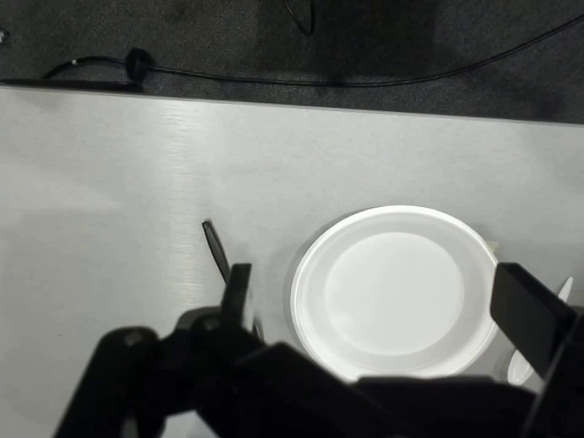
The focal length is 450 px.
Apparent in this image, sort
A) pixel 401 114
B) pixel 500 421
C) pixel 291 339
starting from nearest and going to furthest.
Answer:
pixel 500 421 < pixel 401 114 < pixel 291 339

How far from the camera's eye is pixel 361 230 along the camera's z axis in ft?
1.556

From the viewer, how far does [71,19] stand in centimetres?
116.9

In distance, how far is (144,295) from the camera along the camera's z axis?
0.520 m

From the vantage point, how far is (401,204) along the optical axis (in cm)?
47.5

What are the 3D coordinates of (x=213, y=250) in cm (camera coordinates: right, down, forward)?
(-8.7, 3.5, 49.2)

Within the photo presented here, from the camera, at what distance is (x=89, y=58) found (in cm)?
119.2

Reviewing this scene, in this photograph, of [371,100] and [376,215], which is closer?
[376,215]

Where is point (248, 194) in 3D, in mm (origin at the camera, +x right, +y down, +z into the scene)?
(-47, -26, 478)

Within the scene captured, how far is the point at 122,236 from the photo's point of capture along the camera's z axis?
498 mm

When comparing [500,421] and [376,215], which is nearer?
[500,421]

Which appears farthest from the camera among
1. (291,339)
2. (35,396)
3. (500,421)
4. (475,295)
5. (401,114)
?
(35,396)

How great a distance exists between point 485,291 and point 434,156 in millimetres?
156

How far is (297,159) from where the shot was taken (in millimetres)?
465

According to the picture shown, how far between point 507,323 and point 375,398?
0.282 feet

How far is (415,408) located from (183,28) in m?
1.244

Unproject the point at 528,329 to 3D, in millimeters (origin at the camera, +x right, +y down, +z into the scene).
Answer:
(72, 34, 137)

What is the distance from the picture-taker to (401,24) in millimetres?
1137

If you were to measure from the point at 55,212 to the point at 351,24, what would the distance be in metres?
0.915

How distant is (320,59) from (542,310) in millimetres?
1134

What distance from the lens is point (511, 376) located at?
528 millimetres

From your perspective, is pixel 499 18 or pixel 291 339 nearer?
pixel 291 339

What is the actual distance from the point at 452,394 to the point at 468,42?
1228 mm
